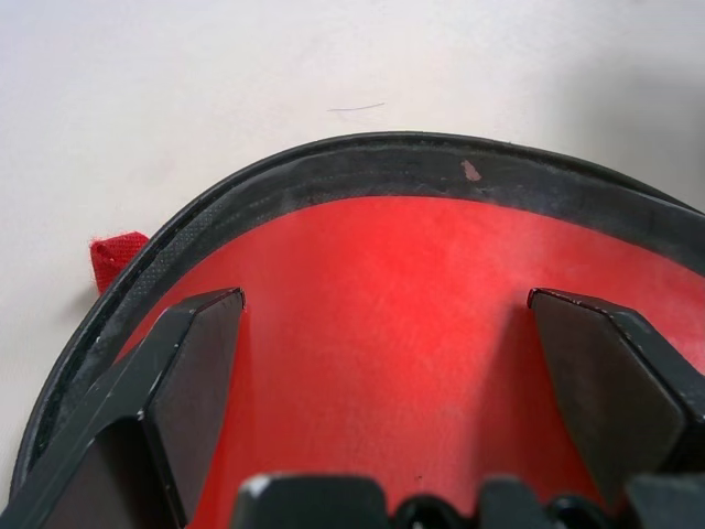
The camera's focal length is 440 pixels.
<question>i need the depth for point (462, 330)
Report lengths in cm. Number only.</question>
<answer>10.3</answer>
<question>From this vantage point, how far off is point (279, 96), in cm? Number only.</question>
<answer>18.3</answer>
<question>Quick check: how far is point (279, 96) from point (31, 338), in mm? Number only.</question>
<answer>127</answer>
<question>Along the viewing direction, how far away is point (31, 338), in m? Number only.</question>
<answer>0.118</answer>
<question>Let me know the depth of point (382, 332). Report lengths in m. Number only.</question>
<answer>0.103</answer>
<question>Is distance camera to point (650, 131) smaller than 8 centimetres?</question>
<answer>Nope.</answer>
